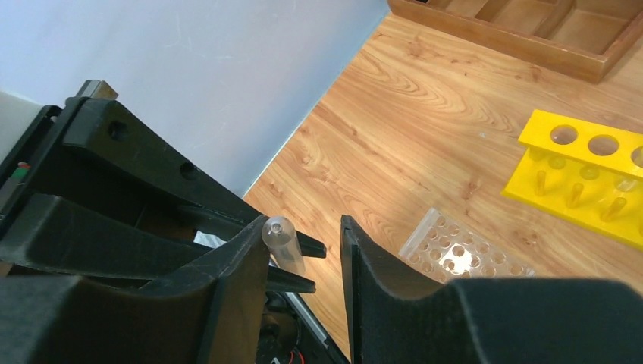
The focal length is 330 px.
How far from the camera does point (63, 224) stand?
10.3 cm

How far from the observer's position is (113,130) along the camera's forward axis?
0.12 metres

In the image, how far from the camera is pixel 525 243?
382 millimetres

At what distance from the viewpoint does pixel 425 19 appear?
1.764ft

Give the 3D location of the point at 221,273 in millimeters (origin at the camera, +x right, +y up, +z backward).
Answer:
(-24, -23, -80)

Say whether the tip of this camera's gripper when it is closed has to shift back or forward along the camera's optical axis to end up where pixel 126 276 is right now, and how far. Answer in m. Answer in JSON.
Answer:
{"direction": "back", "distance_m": 0.030}

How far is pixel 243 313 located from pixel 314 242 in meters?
0.08

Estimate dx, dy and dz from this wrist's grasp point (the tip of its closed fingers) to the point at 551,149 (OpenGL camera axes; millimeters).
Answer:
(237, 50, -171)

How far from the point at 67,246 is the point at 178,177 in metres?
0.05

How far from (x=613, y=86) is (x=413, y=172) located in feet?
0.83

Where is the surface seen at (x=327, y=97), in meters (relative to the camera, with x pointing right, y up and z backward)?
(0.018, 0.156, -0.615)

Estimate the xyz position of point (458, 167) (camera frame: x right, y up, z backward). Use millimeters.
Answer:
(194, 18, -451)

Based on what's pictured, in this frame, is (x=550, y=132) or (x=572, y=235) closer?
(x=550, y=132)

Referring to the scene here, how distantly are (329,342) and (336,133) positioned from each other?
33.4cm

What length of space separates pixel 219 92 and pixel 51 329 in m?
0.56

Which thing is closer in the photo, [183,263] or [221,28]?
[183,263]

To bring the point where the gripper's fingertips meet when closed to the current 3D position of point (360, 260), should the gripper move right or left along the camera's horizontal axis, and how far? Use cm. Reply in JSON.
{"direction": "right", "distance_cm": 1.8}

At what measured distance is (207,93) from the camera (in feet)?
1.78

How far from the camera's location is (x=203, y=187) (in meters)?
0.14

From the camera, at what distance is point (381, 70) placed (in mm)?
571

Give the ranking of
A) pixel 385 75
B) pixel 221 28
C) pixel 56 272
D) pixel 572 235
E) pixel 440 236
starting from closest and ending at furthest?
1. pixel 56 272
2. pixel 572 235
3. pixel 440 236
4. pixel 221 28
5. pixel 385 75

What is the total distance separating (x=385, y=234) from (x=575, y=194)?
229 millimetres

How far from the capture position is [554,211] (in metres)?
0.37

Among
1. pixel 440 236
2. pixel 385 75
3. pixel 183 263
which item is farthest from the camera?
pixel 385 75

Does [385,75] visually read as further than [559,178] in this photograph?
Yes

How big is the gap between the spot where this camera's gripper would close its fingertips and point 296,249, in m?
0.02

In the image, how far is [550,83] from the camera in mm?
424
